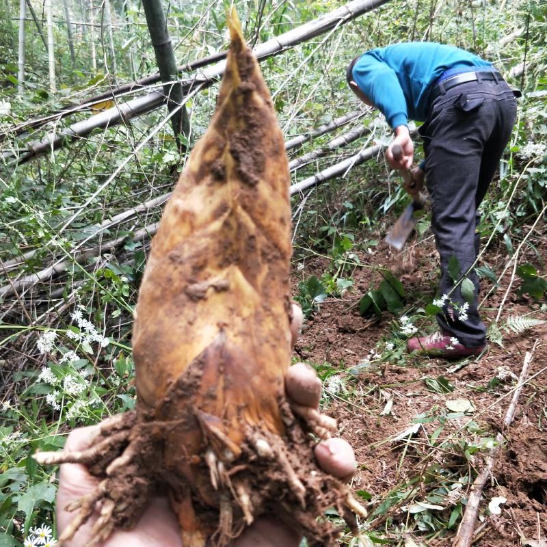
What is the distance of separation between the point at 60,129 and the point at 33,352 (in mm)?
1239

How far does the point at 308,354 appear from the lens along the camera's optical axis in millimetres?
2707

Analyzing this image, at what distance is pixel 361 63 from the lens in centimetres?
294

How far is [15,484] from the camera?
1438 millimetres

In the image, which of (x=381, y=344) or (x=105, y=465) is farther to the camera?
(x=381, y=344)

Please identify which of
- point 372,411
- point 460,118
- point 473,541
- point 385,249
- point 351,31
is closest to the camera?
point 473,541

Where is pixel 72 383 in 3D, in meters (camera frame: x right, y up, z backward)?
(-0.72, -0.39, -1.58)

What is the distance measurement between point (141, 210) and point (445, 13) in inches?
145

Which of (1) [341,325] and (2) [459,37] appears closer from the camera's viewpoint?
(1) [341,325]

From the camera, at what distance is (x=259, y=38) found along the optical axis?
335cm

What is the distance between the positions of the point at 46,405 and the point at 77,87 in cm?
190

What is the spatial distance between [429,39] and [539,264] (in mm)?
2391

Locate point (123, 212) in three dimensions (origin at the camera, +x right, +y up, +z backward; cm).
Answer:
(-97, 39, -285)

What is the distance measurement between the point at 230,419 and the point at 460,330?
191cm

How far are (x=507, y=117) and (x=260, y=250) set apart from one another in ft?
7.68

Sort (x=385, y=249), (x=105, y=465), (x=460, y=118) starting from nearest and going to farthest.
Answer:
(x=105, y=465) → (x=460, y=118) → (x=385, y=249)

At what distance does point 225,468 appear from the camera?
0.91 meters

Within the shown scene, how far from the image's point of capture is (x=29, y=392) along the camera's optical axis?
212 cm

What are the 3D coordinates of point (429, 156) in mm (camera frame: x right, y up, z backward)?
(968, 727, -2730)

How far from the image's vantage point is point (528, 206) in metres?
3.29

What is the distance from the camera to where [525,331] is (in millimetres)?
2492

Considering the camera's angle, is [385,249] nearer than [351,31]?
Yes

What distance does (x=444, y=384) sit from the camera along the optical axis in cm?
213
